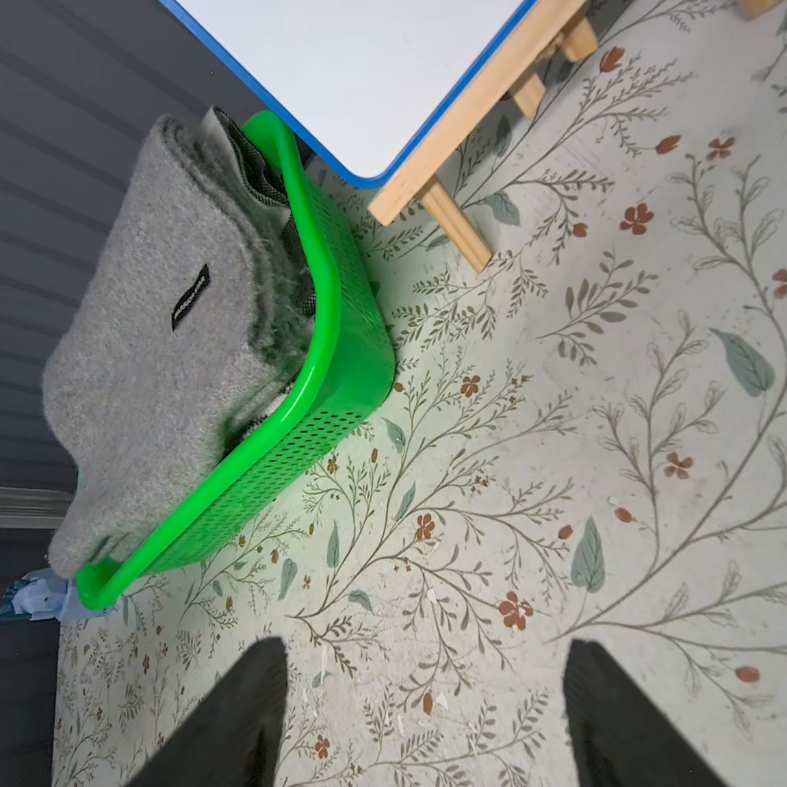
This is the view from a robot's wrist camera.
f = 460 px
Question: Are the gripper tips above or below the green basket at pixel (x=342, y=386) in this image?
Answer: The gripper tips appear below the green basket at pixel (x=342, y=386) in the image.

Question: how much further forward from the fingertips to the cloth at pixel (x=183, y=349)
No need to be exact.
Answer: About 9 inches, forward only.

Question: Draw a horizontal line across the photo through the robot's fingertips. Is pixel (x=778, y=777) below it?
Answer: Yes.

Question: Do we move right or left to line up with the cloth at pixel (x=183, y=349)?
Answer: Left, judging by the image.

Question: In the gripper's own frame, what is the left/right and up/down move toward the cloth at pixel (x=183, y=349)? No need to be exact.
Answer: Move the gripper 7 inches to the left and 1 inch down.

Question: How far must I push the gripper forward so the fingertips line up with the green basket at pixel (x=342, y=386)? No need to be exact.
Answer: 8 inches ahead.

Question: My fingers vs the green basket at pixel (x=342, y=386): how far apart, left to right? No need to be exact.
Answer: Around 2 inches to the left.

